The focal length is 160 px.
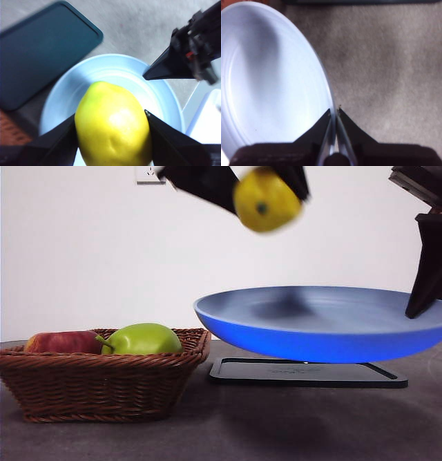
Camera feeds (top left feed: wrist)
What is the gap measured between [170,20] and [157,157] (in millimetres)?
465

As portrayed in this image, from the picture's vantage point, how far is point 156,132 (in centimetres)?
10.0

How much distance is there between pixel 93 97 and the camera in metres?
0.103

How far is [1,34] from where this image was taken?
0.346m

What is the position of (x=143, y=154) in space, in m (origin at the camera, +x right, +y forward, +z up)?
(0.018, 0.094, -0.043)

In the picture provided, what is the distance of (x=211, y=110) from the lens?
1.246 ft

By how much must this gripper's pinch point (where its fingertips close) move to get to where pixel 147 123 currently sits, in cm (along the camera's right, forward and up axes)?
(2.4, -2.6, 0.0)

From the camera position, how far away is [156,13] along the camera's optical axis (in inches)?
18.67

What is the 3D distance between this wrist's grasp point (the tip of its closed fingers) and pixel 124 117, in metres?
0.040

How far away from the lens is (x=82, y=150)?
3.84 inches

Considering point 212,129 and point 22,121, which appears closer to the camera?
point 22,121

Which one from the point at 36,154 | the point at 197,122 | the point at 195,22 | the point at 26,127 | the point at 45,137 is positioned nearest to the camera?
the point at 36,154

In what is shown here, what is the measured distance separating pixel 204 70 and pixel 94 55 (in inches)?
9.70

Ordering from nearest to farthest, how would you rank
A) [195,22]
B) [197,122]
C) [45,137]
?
[45,137] < [195,22] < [197,122]

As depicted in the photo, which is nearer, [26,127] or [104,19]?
[26,127]

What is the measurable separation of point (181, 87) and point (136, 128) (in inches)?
13.11

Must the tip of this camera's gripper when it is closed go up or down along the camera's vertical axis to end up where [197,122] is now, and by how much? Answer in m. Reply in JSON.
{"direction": "down", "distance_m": 0.063}

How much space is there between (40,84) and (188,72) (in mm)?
271

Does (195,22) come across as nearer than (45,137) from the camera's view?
No

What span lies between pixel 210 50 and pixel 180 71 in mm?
51

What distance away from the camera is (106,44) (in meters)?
0.394

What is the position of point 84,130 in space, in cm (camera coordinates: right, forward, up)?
(-1.8, 9.5, -2.8)

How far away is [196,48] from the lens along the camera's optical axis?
0.183 metres

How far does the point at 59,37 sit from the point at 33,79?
118 mm

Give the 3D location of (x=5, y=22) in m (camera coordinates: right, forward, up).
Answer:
(-0.251, 0.365, 0.143)

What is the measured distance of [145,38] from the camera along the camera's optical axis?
1.401ft

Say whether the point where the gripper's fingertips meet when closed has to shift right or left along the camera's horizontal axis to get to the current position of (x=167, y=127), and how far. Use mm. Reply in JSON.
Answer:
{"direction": "right", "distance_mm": 34}
